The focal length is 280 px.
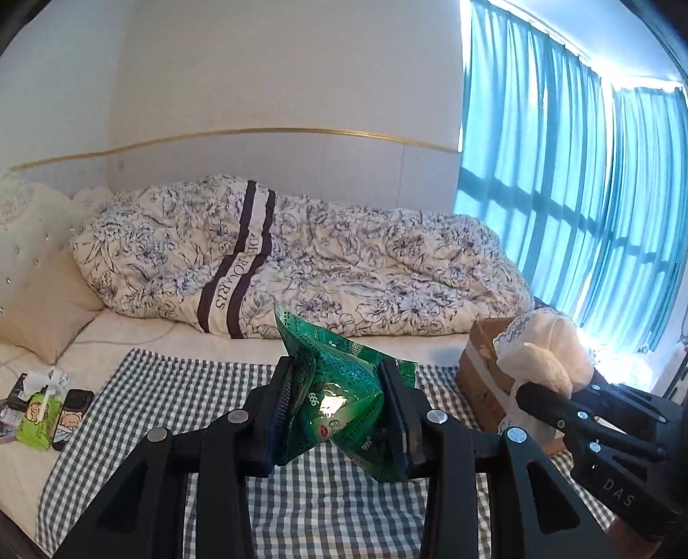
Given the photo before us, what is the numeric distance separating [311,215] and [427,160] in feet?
2.358

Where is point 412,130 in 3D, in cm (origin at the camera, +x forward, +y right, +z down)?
(124.7, 35.6, -77.2)

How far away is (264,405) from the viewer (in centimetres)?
7.9

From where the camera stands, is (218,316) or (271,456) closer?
(271,456)

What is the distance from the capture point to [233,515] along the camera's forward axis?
3.9 centimetres

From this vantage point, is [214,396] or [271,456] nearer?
[271,456]

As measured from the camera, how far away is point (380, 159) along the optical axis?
1293mm

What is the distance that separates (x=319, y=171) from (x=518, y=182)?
1.241 metres

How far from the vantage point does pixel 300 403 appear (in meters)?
0.090

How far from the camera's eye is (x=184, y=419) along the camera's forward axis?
0.391m

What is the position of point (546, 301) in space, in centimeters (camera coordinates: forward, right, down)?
(188.3, 172.5, 15.7)

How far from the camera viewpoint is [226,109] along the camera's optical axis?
112.5 centimetres

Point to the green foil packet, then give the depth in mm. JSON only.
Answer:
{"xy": [333, 405], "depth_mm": 87}

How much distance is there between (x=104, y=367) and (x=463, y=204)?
1.784 meters

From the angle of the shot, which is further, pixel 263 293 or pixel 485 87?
pixel 485 87

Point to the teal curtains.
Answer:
[570,203]

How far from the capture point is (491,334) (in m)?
0.518

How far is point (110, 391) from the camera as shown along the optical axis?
37.4cm

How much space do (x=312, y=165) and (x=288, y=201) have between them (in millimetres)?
317
